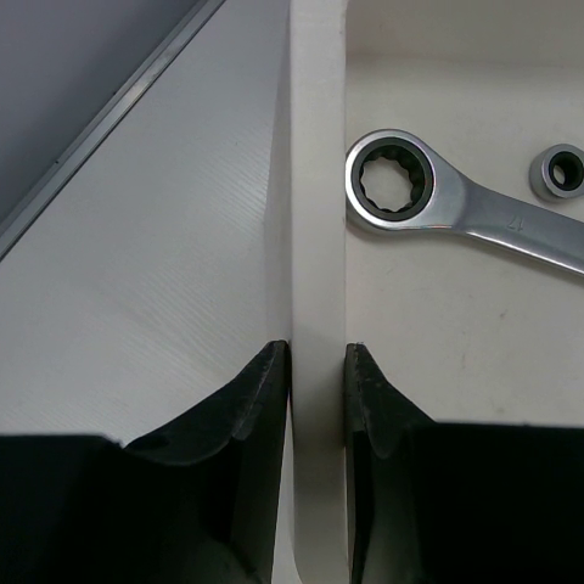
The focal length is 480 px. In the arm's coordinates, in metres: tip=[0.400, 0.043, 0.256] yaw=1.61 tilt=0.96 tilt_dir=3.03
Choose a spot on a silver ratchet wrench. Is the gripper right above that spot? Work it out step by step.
Silver ratchet wrench: pixel (449, 203)
Spot straight below the gripper: (314, 354)
Gap right in the picture ≈ 0.038 m
Gap up in the picture ≈ 0.046 m
Picture right, in the arm's axes = (cos(yaw), sin(yaw)) = (cos(1.61), sin(1.61)) = (-0.039, 0.999)
Picture up, in the arm's axes = (-sin(yaw), cos(yaw)) = (-0.999, -0.039)
Move = gap right × picture right + gap up × picture up = 0.038 × (-0.039, 0.999) + 0.046 × (-0.999, -0.039) = (-0.047, 0.036) m
New position = tip + move = (0.400, 0.043) + (-0.047, 0.036) = (0.353, 0.079) m
Distance to move = √((-0.047)² + 0.036²) = 0.059 m
Lined up (within 0.02 m)? 0.059 ≥ 0.02, so no
